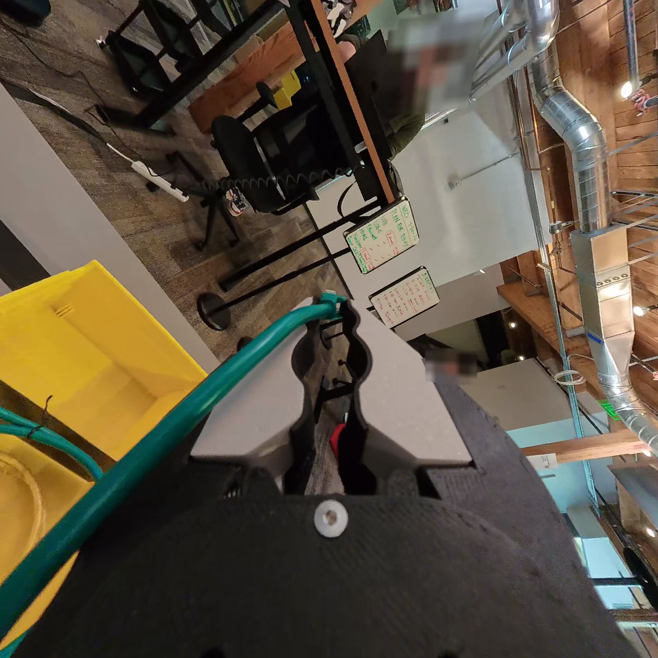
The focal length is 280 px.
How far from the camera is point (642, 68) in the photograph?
2318 mm

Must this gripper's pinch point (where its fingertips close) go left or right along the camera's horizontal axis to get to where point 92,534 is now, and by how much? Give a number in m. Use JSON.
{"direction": "left", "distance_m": 0.045}

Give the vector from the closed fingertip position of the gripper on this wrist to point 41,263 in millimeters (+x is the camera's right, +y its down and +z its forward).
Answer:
(-379, -72, 211)

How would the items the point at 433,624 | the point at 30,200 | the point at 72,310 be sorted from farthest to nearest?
the point at 30,200
the point at 72,310
the point at 433,624

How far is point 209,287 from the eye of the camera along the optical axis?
1.74 metres

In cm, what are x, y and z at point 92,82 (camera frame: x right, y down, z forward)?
(-125.2, -130.2, 146.0)

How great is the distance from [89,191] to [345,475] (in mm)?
1631

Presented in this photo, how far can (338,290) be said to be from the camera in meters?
4.43

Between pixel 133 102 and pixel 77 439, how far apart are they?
2.27m

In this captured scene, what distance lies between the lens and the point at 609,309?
272.3 centimetres

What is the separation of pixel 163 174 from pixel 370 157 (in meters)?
1.30

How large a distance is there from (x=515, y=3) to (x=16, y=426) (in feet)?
11.40

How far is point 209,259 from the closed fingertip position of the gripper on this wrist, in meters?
1.91

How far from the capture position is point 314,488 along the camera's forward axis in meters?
1.99

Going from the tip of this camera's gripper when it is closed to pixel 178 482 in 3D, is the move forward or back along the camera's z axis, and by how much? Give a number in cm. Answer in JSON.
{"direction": "back", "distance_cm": 9.4}

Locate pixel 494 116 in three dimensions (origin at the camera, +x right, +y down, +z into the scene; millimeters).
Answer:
(2062, -2651, 3442)

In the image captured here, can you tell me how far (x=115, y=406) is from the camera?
377 mm

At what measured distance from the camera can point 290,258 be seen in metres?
3.11

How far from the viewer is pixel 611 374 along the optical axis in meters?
3.08

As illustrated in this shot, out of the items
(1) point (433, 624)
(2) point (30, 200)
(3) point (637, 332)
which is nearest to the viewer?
(1) point (433, 624)

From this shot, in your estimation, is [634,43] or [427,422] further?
[634,43]

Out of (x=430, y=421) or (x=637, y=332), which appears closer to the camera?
(x=430, y=421)

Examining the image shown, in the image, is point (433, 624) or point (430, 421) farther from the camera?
point (430, 421)

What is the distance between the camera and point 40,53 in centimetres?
125.5

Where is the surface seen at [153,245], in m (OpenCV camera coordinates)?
(-0.928, -0.442, 1.462)

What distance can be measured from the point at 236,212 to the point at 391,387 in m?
2.53

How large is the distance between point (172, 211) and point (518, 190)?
425.6 cm
